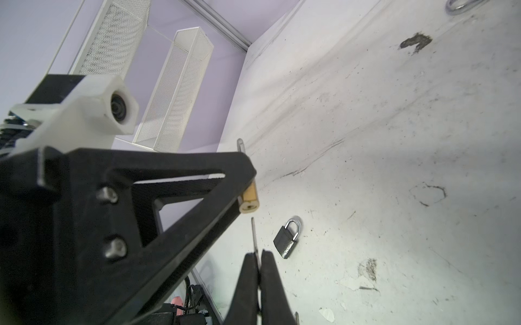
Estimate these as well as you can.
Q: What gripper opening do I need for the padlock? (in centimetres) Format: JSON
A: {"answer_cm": 3.0}
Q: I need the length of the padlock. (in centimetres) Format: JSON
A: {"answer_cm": 5.1}
